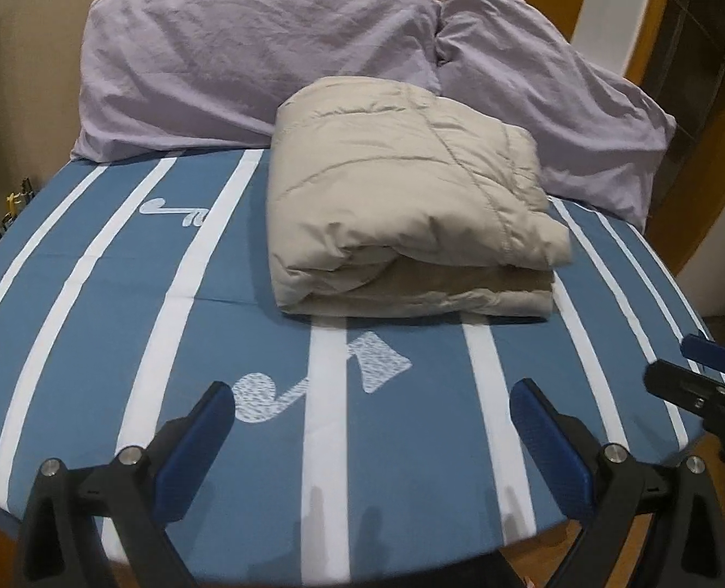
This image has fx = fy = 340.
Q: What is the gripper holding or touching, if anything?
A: The gripper isn't holding anything.
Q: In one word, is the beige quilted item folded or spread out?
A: Folded
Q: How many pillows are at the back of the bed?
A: Two pillows
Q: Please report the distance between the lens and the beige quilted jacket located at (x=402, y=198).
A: 0.217 meters
